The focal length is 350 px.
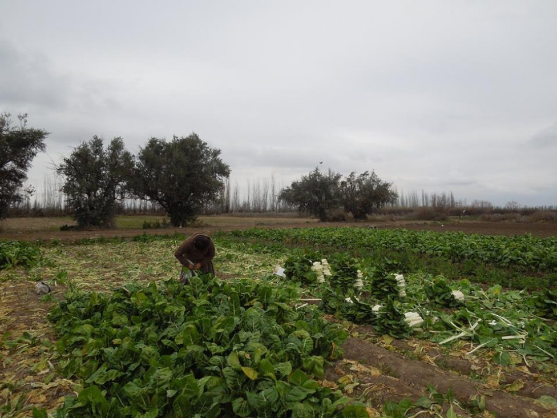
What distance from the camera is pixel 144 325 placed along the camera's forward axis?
12.8ft

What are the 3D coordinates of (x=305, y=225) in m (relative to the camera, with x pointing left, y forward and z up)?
(-2.21, 28.77, -1.40)

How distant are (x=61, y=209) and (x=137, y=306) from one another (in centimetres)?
4777

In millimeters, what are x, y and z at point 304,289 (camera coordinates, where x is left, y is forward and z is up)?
(-512, 6824, -1592)

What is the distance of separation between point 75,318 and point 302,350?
9.57 ft

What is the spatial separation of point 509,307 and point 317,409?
442 cm

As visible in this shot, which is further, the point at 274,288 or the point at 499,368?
the point at 274,288

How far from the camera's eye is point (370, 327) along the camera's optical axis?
488 centimetres

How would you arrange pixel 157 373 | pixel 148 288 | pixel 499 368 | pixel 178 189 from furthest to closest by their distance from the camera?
pixel 178 189
pixel 148 288
pixel 499 368
pixel 157 373

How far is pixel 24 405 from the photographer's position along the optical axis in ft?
9.88

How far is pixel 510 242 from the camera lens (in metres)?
12.9

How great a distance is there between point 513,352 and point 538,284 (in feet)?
16.3

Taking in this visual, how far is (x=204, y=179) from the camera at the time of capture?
27.4 meters

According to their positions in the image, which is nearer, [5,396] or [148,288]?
[5,396]

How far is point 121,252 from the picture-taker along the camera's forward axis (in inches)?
500

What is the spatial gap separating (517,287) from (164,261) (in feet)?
30.2

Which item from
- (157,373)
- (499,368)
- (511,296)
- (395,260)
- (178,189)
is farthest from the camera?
(178,189)

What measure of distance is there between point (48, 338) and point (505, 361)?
5.37 m

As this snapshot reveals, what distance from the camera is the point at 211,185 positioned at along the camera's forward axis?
27688mm

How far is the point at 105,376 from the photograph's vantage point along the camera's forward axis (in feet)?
9.72

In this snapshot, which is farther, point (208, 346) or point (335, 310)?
point (335, 310)

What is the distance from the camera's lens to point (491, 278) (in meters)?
8.34

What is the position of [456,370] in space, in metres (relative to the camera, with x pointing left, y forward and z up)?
(-1.93, 3.77, -1.76)
